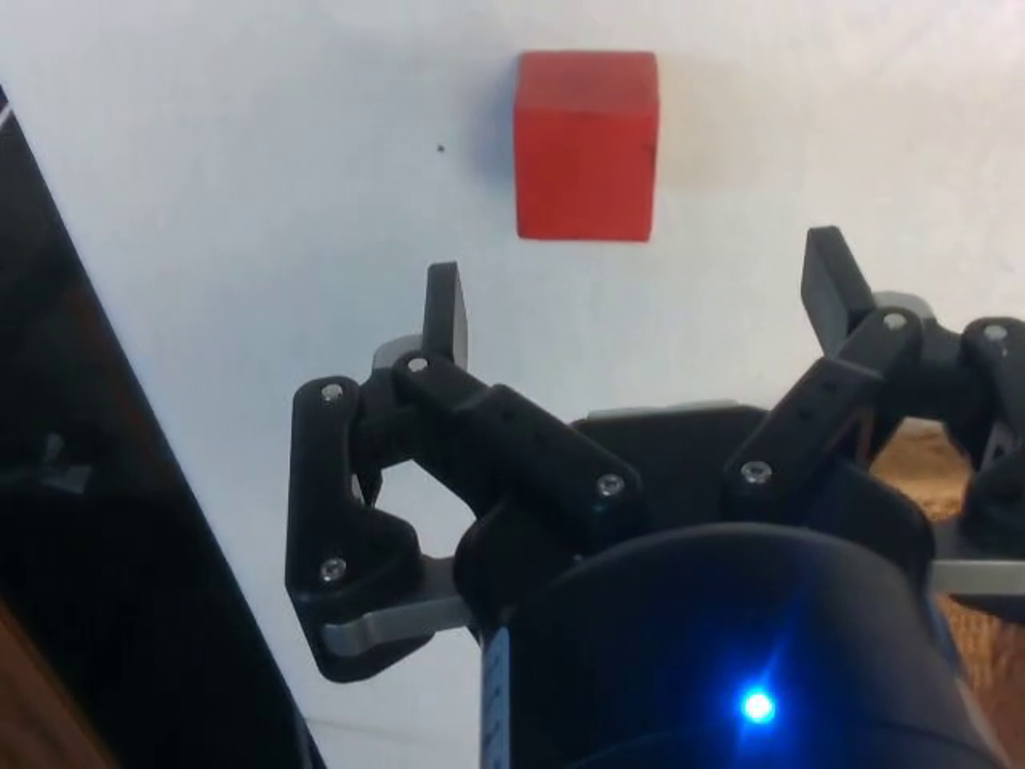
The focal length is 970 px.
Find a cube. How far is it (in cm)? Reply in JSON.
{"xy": [586, 144], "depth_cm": 31.8}
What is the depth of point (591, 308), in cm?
42.5
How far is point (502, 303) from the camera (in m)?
0.427
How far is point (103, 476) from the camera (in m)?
1.572
